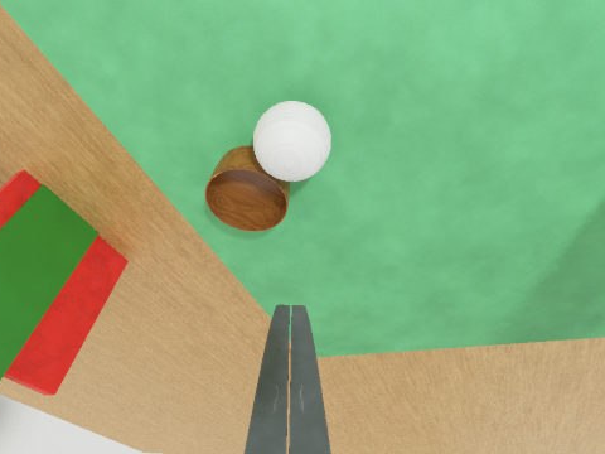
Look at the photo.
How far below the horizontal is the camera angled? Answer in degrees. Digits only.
44
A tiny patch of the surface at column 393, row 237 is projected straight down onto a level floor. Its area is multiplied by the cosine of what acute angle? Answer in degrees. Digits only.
0
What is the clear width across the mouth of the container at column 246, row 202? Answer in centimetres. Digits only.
7
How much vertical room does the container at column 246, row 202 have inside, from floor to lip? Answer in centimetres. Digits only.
3
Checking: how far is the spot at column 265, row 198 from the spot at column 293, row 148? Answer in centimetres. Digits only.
10
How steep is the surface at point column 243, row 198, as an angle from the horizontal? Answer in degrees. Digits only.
1
